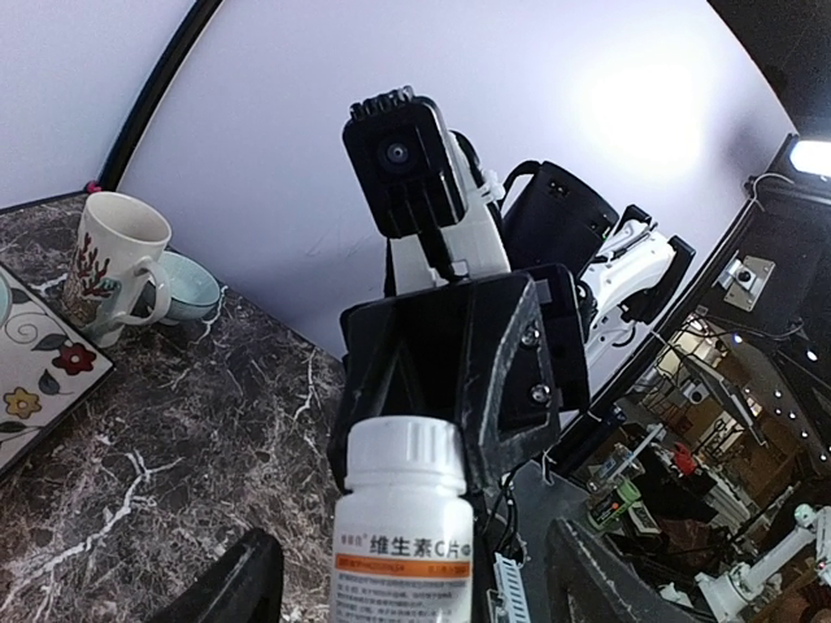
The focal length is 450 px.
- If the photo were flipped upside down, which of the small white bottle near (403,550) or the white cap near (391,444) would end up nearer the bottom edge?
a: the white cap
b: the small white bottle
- a
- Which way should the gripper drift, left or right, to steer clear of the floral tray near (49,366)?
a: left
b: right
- b
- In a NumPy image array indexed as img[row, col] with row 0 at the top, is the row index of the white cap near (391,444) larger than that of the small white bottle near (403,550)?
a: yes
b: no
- b
